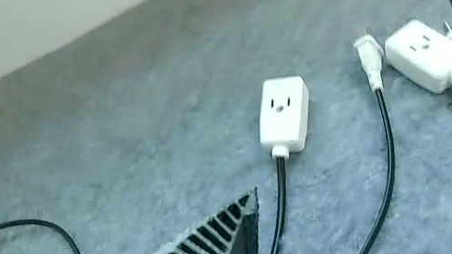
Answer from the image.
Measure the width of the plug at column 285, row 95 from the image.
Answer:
My estimate is 1.3 inches.
